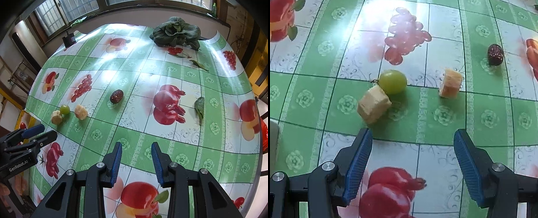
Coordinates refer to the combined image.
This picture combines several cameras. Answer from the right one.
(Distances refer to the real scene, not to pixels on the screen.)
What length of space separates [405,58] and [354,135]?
0.100 meters

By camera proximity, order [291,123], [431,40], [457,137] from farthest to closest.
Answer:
[431,40], [291,123], [457,137]

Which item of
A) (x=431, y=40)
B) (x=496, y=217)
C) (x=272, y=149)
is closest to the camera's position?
(x=496, y=217)

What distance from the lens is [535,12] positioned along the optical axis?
0.828 feet

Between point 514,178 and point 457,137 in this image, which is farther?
point 457,137

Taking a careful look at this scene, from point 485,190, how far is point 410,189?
102mm

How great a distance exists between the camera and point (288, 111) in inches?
6.73

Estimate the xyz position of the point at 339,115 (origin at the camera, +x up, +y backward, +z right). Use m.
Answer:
(-0.007, -0.173, -0.065)

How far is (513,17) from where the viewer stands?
0.235 metres

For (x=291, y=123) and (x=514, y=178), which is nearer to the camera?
(x=514, y=178)

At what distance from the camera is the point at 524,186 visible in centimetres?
6.2

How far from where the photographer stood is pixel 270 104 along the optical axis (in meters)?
0.172

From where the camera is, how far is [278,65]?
0.606 feet

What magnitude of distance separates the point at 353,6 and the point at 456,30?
0.148 meters

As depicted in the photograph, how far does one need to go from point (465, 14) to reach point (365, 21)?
0.476ft

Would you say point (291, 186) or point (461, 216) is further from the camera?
point (461, 216)

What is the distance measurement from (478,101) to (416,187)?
0.112 m

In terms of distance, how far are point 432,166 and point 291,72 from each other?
19.2cm

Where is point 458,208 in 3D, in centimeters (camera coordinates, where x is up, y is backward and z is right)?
(-10.0, -15.1, 5.1)

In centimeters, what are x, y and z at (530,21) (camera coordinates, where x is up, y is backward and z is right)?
(15.7, -24.0, 23.6)

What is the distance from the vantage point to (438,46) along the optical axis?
202mm

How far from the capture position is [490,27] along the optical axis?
22.1 centimetres

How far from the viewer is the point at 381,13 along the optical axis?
215 mm
